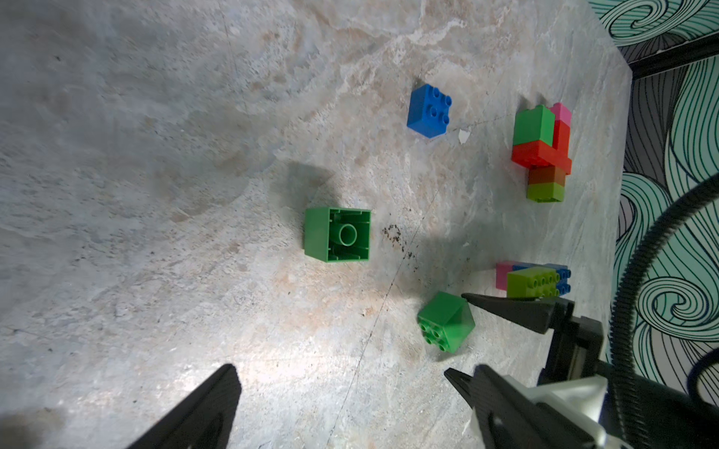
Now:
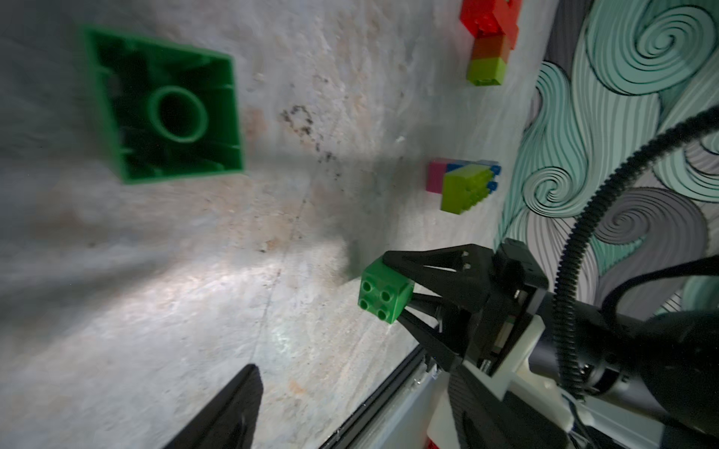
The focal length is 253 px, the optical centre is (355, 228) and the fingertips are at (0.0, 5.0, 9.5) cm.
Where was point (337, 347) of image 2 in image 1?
[410, 425]
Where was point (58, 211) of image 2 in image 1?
[282, 274]
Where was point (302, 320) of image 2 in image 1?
[383, 381]
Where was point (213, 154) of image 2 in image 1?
[354, 251]
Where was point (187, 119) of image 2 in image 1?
[349, 236]
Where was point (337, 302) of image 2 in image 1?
[412, 375]
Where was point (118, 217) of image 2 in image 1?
[301, 280]
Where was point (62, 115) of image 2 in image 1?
[295, 233]
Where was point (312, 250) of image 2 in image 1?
[394, 322]
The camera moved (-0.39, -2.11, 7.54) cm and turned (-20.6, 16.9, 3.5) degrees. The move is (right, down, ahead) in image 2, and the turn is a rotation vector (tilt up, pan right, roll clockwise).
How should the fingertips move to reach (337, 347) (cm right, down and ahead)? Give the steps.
Match in image 1: (410, 425)
Lens distortion: small, but non-square pixels can throw off triangulation
Estimated depth ≈ 23.1 cm
Right of the camera ≈ -1.6 cm
Down from the camera ≈ 10.2 cm
Offset = (right, down, depth) - fingertips = (-1.6, 10.2, 23.1) - (0.0, 5.0, 9.5) = (-1.6, 5.2, 13.6) cm
Would the fingertips close on that exact spot? no
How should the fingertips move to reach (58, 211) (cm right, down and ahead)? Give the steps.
Match in image 1: (282, 274)
Lens distortion: small
With the camera's turn undone = (282, 274) rotated by (20.6, -16.9, -3.5) degrees = (191, 189)
Parallax in x = 191 - 58 = 133 px
Pixels from centre = 191 - 355 = -164 px
Depth = (focal length × move right - pixels from centre × move ahead) / parallax = (253 × (-0.39) - (-164) × 7.54) / 133 = (-98.67 - (-1236.56)) / 133 = 1137.89 / 133 = 8.6 cm
Right of the camera = (x - centre x) × depth / focal length = (58 - 355) × 8.6 / 253 = -10.1 cm
Down from the camera = (y - centre y) × depth / focal length = (211 - 228) × 8.6 / 253 = -0.6 cm
Offset = (right, down, depth) - fingertips = (-10.1, -0.6, 8.6) - (0.0, 5.0, 9.5) = (-10.1, -5.6, -0.9) cm
Would the fingertips close on that exact spot? no
